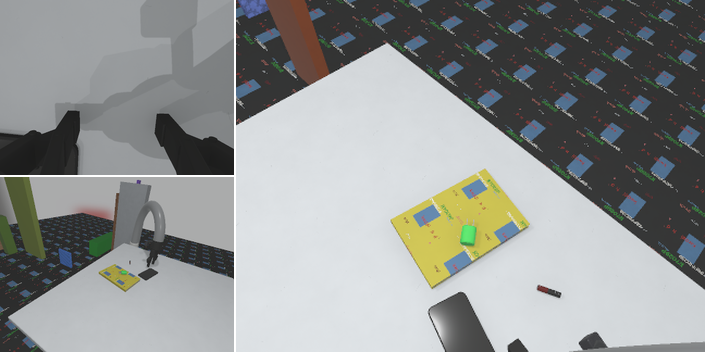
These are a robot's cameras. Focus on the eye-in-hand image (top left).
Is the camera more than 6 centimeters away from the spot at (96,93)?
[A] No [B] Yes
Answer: B
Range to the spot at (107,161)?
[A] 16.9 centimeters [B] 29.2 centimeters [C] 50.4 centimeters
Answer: A
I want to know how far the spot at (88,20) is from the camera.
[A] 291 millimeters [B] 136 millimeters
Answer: B
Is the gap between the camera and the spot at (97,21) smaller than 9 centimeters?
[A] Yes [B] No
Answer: B
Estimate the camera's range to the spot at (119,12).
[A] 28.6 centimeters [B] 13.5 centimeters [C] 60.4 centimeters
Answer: B
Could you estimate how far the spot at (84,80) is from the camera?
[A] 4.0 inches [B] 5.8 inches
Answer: B
